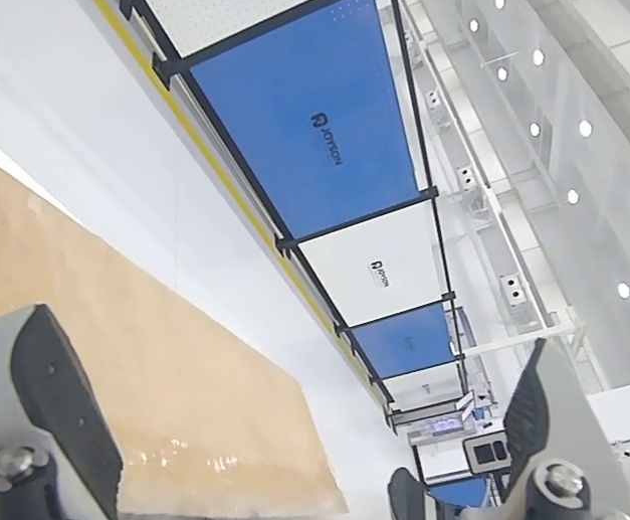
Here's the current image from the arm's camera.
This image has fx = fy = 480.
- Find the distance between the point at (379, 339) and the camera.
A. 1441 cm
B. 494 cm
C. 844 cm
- B
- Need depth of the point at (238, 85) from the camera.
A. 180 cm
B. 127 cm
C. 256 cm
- C
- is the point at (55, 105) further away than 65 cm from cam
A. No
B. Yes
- B
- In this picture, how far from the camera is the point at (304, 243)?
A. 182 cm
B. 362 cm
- B
